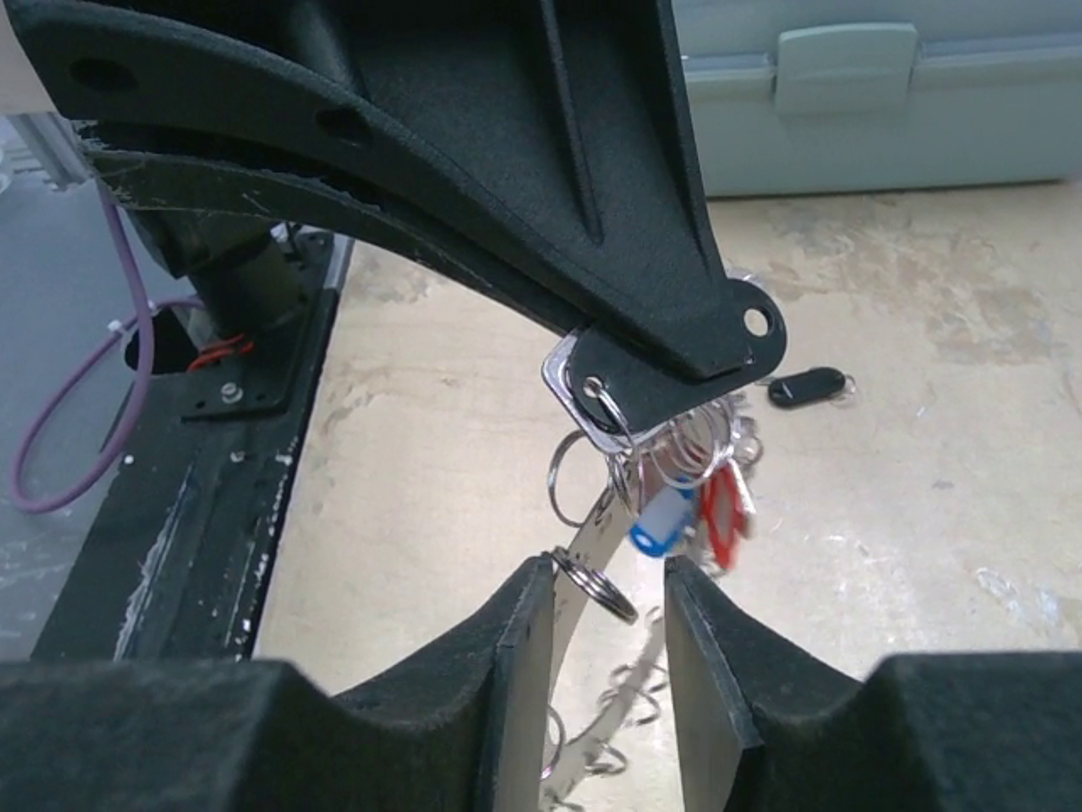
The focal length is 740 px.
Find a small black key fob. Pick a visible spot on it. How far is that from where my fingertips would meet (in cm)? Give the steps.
Where the fingertips would meet: pixel (609, 546), depth ≈ 14.8 cm
Small black key fob: pixel (807, 388), depth ≈ 44.7 cm
Forward = object depth - fingertip depth = 44.7 - 14.8 = 29.9 cm
Right of the fingertips ≈ 11.7 cm
Down from the fingertips ≈ -4.3 cm
Straight-line distance = sqrt(forward^2 + right^2 + down^2) = sqrt(29.9^2 + 11.7^2 + (-4.3)^2) = 32.4 cm
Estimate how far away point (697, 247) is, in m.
0.140
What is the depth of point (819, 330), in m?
0.486
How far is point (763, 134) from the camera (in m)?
0.537
